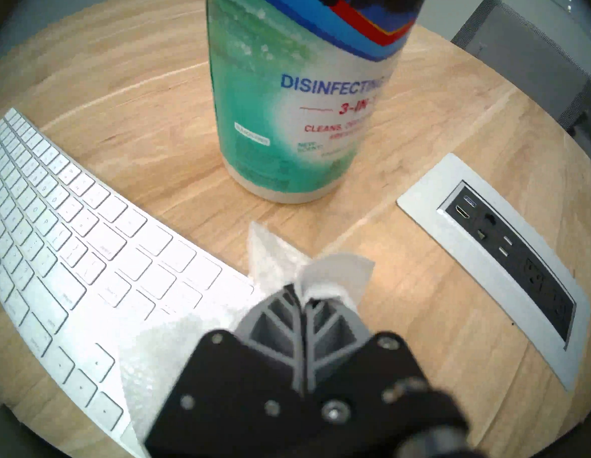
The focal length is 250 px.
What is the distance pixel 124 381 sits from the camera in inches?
4.24

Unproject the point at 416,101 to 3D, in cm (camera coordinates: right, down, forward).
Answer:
(15.9, -16.8, 29.6)

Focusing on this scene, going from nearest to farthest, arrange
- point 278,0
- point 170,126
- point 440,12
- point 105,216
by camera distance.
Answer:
point 278,0 < point 105,216 < point 170,126 < point 440,12

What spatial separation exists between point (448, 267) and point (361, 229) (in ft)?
0.247

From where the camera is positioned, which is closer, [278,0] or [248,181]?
[278,0]

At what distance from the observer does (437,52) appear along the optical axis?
1.403 ft

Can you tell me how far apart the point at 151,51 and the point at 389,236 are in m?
0.361

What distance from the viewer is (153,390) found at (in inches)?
3.89

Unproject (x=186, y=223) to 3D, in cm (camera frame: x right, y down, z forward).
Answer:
(-7.5, -0.4, 16.5)

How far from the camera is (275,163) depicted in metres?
0.145

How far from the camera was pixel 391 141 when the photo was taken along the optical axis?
0.798ft

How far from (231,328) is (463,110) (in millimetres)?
404

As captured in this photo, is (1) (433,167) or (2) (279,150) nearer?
(2) (279,150)

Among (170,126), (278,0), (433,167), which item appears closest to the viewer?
(278,0)

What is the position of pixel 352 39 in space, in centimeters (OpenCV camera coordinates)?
(2.2, -7.3, 8.5)

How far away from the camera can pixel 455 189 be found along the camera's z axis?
0.223 meters

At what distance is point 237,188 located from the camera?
18.6 cm

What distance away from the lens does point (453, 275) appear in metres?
0.177

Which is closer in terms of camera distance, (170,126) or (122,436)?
(122,436)

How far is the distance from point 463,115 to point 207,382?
409mm

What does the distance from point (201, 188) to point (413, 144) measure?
0.709 ft

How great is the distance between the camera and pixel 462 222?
0.204m
